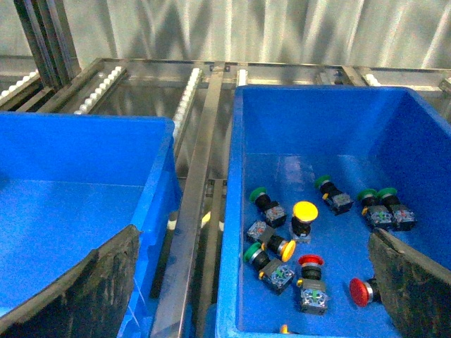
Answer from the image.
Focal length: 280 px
Operator: Would the red-capped button at (357, 288) have to move leftward in the picture to reach its centre?
Robot: yes
Operator: If this photo were printed as a transparency, would the red-capped button at (357, 288) appear on the right or left when viewed face-up?
Robot: right
Operator: To find the yellow cap at (304, 210) in a copy of this photo rotated 180 degrees, should you look on the left or right?
Robot: left
